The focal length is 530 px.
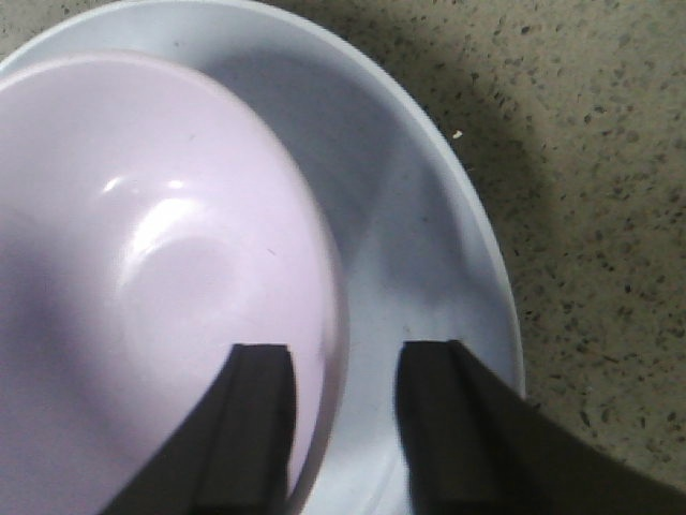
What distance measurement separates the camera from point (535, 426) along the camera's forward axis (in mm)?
76

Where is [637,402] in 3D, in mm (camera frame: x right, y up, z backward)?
(80, -44, -145)

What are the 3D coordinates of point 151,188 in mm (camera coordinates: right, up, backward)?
(-61, 17, -172)

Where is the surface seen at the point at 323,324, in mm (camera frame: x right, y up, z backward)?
(-4, -17, -105)

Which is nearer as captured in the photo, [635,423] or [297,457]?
[297,457]

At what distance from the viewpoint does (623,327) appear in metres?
0.148

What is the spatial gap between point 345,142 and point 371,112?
1.3 centimetres

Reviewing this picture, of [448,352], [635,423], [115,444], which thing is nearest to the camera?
[448,352]

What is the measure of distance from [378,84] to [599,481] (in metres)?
0.111

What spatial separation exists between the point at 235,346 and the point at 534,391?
3.58 inches

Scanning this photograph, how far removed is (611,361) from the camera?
148mm

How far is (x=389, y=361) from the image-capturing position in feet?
0.515

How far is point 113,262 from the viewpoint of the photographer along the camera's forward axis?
177 millimetres

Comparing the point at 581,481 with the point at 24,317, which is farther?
the point at 24,317

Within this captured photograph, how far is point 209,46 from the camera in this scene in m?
0.168

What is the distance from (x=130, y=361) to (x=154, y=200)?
5.3cm

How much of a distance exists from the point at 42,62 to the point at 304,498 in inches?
4.70

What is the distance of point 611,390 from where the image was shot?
14.7cm

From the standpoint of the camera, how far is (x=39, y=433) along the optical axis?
160mm

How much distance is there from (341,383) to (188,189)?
0.305ft

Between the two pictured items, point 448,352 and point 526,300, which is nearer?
point 448,352

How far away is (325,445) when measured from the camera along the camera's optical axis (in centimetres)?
10.3

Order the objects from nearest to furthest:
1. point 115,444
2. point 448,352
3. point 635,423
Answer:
1. point 448,352
2. point 635,423
3. point 115,444
